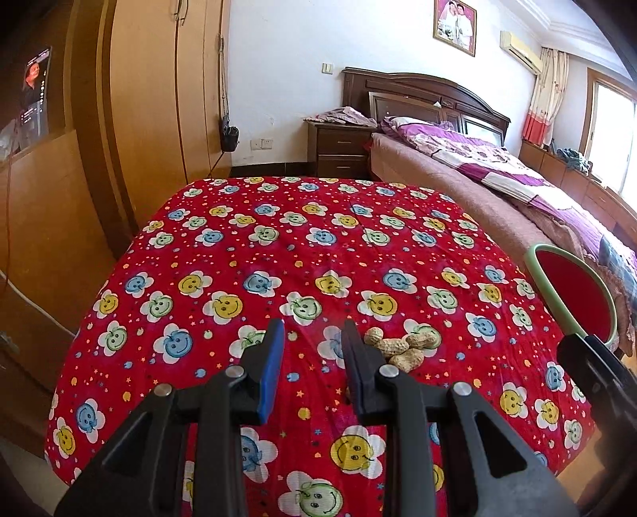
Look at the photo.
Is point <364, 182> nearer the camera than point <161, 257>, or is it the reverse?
point <161, 257>
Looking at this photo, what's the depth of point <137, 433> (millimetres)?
~44 millimetres
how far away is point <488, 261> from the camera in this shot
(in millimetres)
~280 millimetres
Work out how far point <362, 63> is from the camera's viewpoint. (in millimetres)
~1458 millimetres
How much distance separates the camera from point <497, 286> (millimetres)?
~241 millimetres
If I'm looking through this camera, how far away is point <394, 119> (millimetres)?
~1489 millimetres
